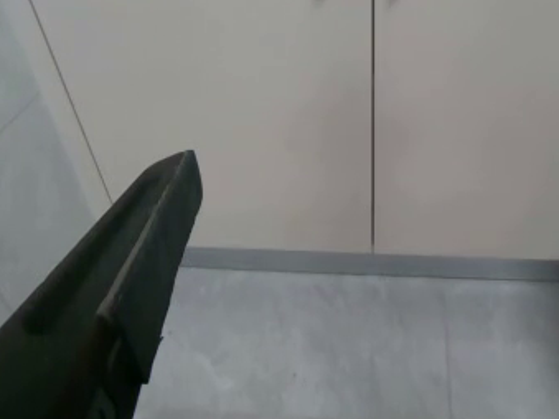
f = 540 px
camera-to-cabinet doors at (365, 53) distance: 64.3 cm
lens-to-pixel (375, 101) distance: 68.6 cm
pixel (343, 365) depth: 87.4 cm
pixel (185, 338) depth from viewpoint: 94.6 cm
